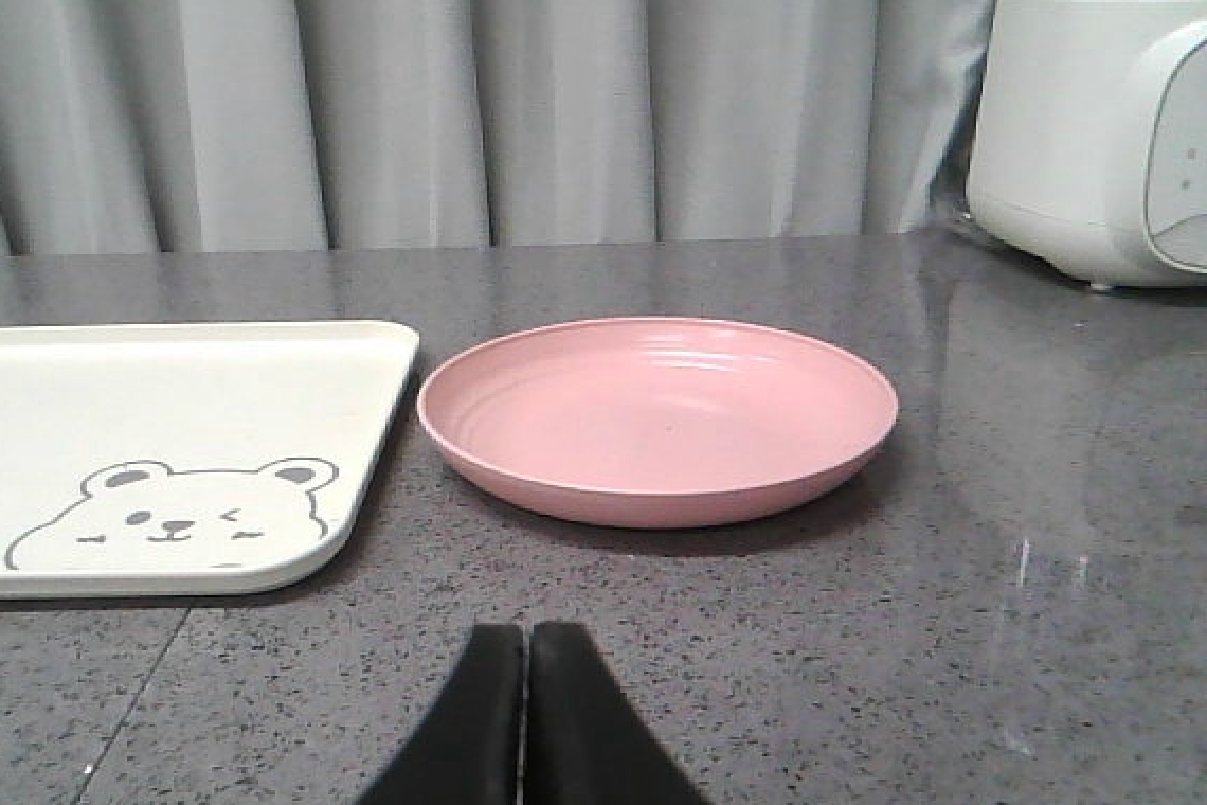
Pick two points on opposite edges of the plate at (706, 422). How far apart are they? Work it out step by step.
Actual span ≈ 18.6 cm
Opposite edges: (422, 422), (892, 422)
Span in the image = 892 - 422 = 470 px
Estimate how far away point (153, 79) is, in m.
0.792
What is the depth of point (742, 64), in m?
0.776
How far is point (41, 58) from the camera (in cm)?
78.7
